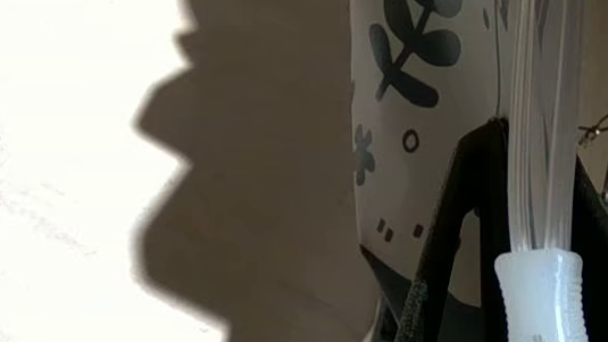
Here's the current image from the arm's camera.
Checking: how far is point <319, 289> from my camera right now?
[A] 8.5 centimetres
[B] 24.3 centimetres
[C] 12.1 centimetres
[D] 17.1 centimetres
[B] 24.3 centimetres

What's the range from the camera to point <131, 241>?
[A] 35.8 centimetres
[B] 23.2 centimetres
[B] 23.2 centimetres

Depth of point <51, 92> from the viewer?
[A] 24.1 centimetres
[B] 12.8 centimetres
[A] 24.1 centimetres

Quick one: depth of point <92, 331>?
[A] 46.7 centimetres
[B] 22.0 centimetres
[B] 22.0 centimetres

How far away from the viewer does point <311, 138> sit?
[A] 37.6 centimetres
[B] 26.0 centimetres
[B] 26.0 centimetres

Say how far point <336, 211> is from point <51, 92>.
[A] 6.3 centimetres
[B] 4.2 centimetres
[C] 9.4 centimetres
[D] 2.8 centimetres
[C] 9.4 centimetres

